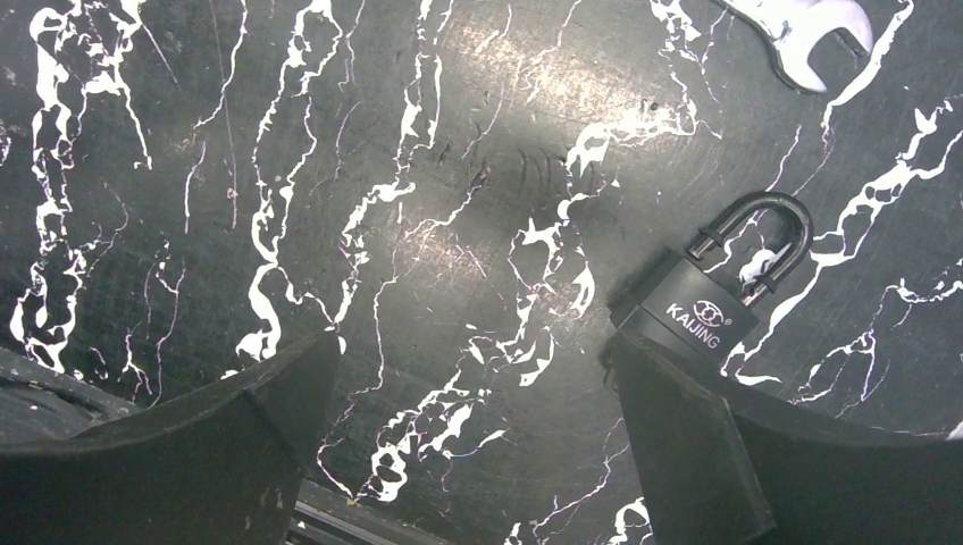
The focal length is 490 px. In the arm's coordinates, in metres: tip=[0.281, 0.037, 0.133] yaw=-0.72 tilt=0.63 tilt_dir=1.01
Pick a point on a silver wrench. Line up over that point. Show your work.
Silver wrench: pixel (794, 22)
Where the gripper would land: (502, 258)
Error right in the picture ≈ 0.130 m
Error up in the picture ≈ 0.111 m
Picture right, in the arm's axes = (cos(yaw), sin(yaw)) = (cos(-0.72), sin(-0.72)) = (0.752, -0.659)
Picture up, in the arm's axes = (-sin(yaw), cos(yaw)) = (0.659, 0.752)
Move = error right × picture right + error up × picture up = 0.130 × (0.752, -0.659) + 0.111 × (0.659, 0.752) = (0.171, -0.002) m
Goal = tip + move = (0.281, 0.037) + (0.171, -0.002) = (0.452, 0.035) m
Length of the move = √(0.171² + (-0.002)²) = 0.171 m
Already lined up (within 0.02 m)? 0.171 ≥ 0.02, so no
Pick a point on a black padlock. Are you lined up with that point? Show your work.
Black padlock: pixel (680, 312)
Where the gripper would land: (502, 258)
Error right in the picture ≈ 0.088 m
Error up in the picture ≈ -0.020 m
Picture right, in the arm's axes = (cos(yaw), sin(yaw)) = (cos(-0.72), sin(-0.72)) = (0.752, -0.659)
Picture up, in the arm's axes = (-sin(yaw), cos(yaw)) = (0.659, 0.752)
Move = error right × picture right + error up × picture up = 0.088 × (0.752, -0.659) + (-0.020) × (0.659, 0.752) = (0.053, -0.073) m
Goal = tip + move = (0.281, 0.037) + (0.053, -0.073) = (0.334, -0.036) m
Length of the move = √(0.053² + (-0.073)²) = 0.090 m
Lined up (within 0.02 m)? 0.090 ≥ 0.02, so no
